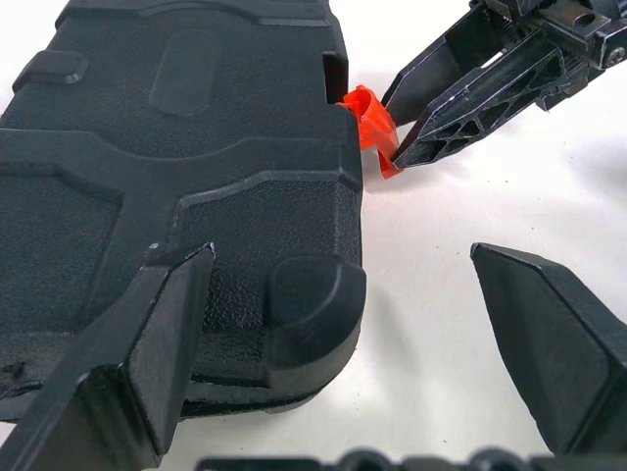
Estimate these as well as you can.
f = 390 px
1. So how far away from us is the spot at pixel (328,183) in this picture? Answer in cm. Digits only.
12.6
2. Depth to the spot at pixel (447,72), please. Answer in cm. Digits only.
18.5
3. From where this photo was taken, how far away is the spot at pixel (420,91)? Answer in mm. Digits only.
190
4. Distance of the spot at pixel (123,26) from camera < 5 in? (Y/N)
N
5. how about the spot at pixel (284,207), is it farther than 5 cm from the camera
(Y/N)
Y
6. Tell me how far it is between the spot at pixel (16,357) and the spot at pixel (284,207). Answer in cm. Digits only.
8.0
